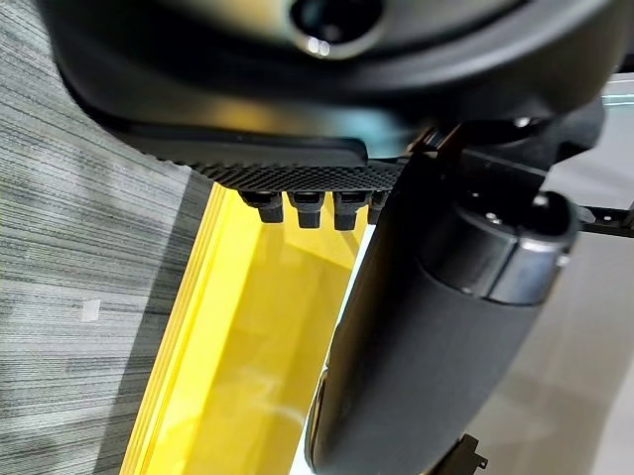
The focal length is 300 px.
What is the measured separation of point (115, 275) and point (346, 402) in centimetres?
66.1

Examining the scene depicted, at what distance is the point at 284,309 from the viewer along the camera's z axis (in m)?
0.665

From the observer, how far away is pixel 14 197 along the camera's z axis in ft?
1.572

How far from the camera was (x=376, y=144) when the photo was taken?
0.061m

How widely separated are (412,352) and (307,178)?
63 mm

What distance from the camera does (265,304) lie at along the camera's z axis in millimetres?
623

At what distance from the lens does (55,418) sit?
1.862 feet

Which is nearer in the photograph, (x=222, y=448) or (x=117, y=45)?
(x=117, y=45)

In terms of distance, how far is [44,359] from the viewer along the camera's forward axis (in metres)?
0.542

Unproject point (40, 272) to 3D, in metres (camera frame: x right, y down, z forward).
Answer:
(-0.459, 0.059, 0.518)

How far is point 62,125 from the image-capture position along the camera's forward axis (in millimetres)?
502

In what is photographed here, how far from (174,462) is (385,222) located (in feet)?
2.246

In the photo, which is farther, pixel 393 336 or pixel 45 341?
pixel 45 341

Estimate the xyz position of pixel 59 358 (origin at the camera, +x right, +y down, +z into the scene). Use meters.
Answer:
(-0.468, 0.221, 0.557)

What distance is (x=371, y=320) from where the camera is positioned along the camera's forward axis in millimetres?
66

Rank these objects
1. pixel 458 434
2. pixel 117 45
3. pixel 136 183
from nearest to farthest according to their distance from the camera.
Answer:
pixel 117 45 < pixel 458 434 < pixel 136 183

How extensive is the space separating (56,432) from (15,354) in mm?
186

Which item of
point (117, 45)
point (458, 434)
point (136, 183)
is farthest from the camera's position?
point (136, 183)

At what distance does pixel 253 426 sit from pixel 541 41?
79.5 cm

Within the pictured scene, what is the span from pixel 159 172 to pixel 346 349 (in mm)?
653

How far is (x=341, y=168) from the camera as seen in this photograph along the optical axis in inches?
3.45

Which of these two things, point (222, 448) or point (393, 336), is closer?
point (393, 336)

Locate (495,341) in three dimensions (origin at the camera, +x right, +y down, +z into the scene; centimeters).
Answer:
(3.6, 2.1, 5.7)
